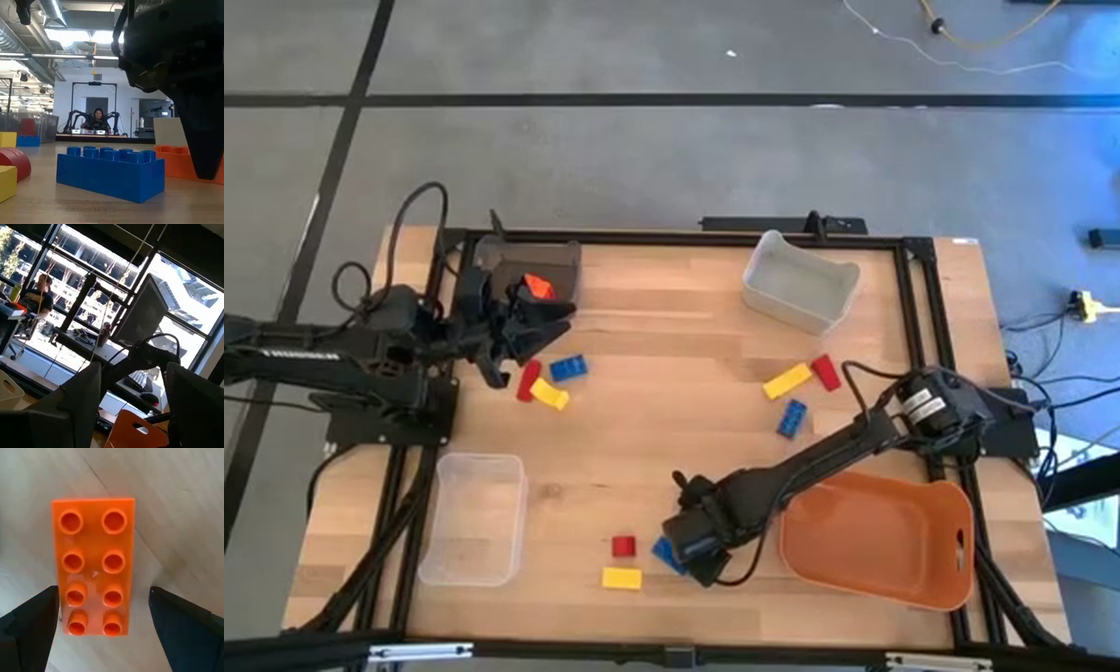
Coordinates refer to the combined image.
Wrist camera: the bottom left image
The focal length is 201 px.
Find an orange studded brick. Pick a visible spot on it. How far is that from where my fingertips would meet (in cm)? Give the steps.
Where the fingertips would meet: at (106, 592), depth: about 10.9 cm
Orange studded brick: at (92, 566), depth: about 8.8 cm
Forward = object depth - fingertip depth = 8.8 - 10.9 = -2.1 cm
Right of the fingertips: about -0.8 cm
Down from the fingertips: about -1.5 cm
Distance = sqrt(forward^2 + right^2 + down^2) = sqrt((-2.1)^2 + (-0.8)^2 + (-1.5)^2) = 2.7 cm
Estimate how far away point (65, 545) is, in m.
0.086
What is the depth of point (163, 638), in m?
0.091
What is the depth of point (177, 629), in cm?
7.9
